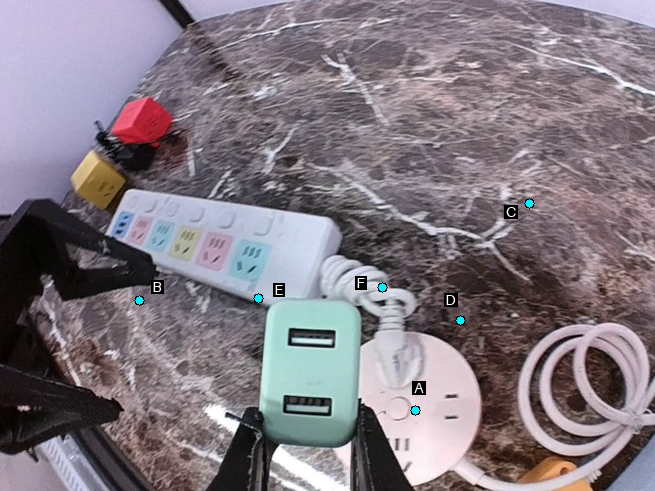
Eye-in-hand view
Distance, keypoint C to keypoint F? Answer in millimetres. 145 millimeters
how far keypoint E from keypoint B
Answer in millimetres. 184 millimeters
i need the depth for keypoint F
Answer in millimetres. 215 millimeters
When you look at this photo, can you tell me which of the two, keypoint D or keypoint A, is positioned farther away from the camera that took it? keypoint D
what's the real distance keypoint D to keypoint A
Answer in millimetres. 76 millimeters
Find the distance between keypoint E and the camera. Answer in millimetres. 269 millimeters
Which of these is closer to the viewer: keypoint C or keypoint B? keypoint C
